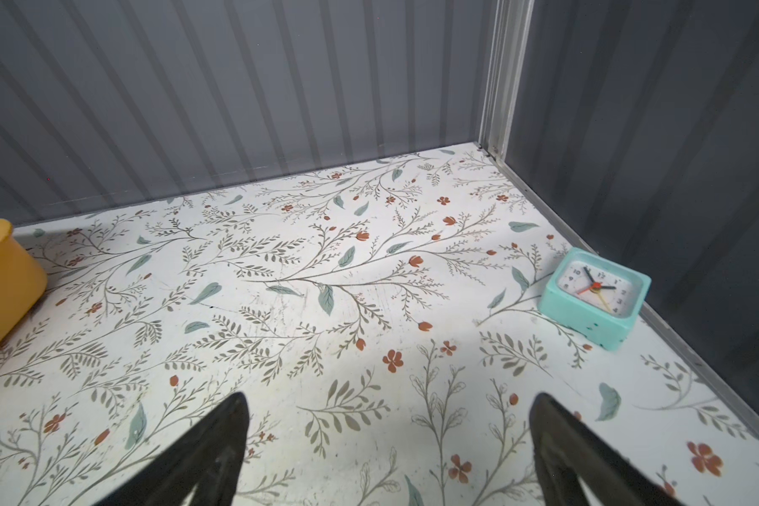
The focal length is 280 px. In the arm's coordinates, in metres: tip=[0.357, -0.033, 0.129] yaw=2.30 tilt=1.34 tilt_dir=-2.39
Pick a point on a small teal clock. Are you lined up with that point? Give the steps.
Small teal clock: pixel (594, 296)
Going straight down, the gripper lands at: (406, 499)
Offset right in the picture ≈ 0.156 m
Offset up in the picture ≈ 0.113 m
Picture right, in the arm's axes = (cos(yaw), sin(yaw)) = (cos(2.30), sin(2.30)) = (-0.666, 0.746)
Picture up, in the arm's axes = (-sin(yaw), cos(yaw)) = (-0.746, -0.666)
Move = offset right × picture right + offset up × picture up = 0.156 × (-0.666, 0.746) + 0.113 × (-0.746, -0.666) = (-0.188, 0.041) m
Goal = tip + move = (0.357, -0.033) + (-0.188, 0.041) = (0.169, 0.008) m
Distance to move = √((-0.188)² + 0.041²) = 0.192 m
Lined up (within 0.02 m)? 0.192 ≥ 0.02, so no
